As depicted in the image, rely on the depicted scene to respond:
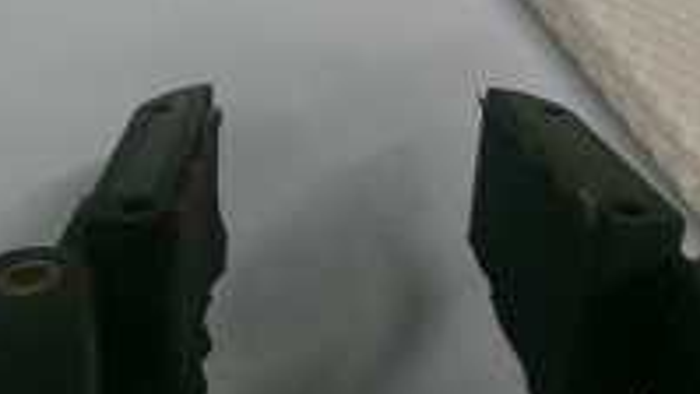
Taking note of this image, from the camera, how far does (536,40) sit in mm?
135

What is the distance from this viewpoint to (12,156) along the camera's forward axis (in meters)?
0.116

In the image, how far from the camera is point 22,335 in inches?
2.39

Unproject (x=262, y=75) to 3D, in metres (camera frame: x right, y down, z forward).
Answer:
(-0.015, -0.021, 0.127)

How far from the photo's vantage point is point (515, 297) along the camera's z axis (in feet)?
0.292

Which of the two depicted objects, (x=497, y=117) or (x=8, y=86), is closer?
(x=497, y=117)

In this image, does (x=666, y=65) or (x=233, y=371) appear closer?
(x=233, y=371)

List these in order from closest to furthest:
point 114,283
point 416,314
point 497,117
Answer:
point 114,283, point 497,117, point 416,314

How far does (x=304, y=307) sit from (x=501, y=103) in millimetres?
42

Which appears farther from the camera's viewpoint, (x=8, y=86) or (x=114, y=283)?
(x=8, y=86)

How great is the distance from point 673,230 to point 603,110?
6.1 centimetres

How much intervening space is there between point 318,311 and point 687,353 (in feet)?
0.183

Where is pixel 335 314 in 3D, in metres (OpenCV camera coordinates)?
(-0.002, 0.017, 0.114)

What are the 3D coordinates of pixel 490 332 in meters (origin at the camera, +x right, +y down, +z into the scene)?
(0.020, 0.019, 0.116)

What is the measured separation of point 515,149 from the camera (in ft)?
0.290

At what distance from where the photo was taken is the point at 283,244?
0.382ft

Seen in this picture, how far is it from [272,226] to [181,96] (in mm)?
31

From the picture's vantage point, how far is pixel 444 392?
0.367ft

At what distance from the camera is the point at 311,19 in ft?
0.432

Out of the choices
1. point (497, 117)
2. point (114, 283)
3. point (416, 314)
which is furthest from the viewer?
point (416, 314)

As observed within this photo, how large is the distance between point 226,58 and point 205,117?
3.9cm

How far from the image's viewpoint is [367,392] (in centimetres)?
11.1

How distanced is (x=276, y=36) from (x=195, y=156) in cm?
5.3
